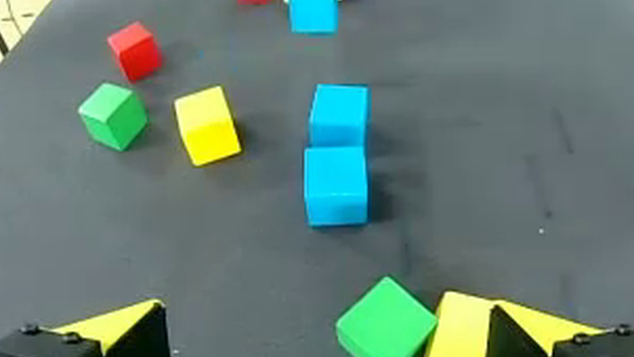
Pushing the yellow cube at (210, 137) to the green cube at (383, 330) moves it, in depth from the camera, closer
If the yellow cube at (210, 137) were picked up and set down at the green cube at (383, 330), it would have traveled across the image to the right.
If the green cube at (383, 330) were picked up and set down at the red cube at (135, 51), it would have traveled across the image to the left.
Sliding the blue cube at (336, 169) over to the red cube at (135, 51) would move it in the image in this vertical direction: up.
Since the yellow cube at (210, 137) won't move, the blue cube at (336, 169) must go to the left in the image to meet it.
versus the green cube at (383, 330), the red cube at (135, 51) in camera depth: farther
